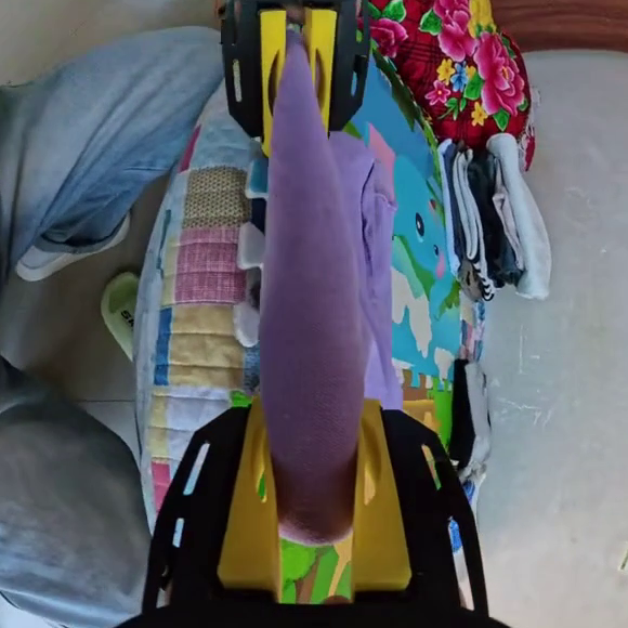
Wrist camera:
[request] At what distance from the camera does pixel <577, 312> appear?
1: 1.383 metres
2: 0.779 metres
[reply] 2
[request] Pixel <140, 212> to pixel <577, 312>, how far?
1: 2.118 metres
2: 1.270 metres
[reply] 2
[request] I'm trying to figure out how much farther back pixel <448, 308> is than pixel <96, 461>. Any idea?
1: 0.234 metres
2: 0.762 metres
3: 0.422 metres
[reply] 3
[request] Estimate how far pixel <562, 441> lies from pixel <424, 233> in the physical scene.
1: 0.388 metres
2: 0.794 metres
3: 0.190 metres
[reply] 2
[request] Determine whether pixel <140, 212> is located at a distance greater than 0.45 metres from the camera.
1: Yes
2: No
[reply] 1
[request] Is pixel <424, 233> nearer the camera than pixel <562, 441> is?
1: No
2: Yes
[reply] 2
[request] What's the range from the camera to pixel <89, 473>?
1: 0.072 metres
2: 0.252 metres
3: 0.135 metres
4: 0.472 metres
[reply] 2
